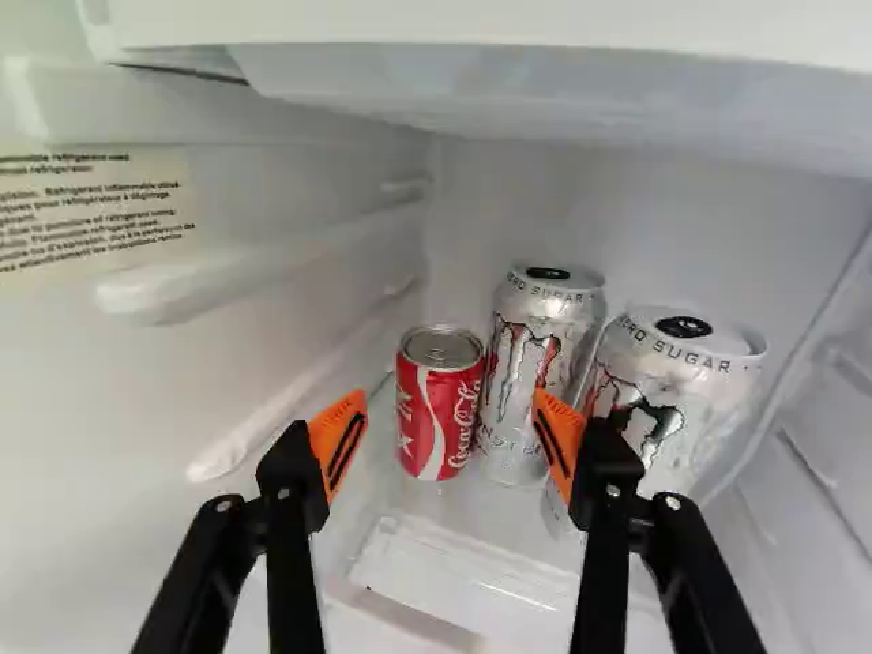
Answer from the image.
The longest measurement of the red can at (439, 408) is around 0.107 m.
The width across the red can at (439, 408) works out to 0.051 m.
Comparing how far the red can at (439, 408) and the white shelf are from the camera, the nearer is the white shelf.
As the crow flies, the tall silver can at (515, 397) to the white shelf is 0.145 m.
